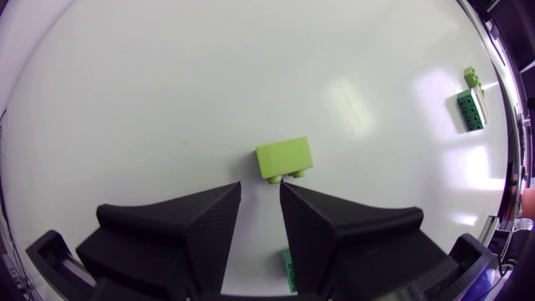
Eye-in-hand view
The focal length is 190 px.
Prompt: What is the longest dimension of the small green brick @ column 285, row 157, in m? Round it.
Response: 0.03 metres

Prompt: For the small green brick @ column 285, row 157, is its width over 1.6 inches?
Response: no

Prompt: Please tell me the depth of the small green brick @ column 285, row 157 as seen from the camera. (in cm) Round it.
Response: 11 centimetres

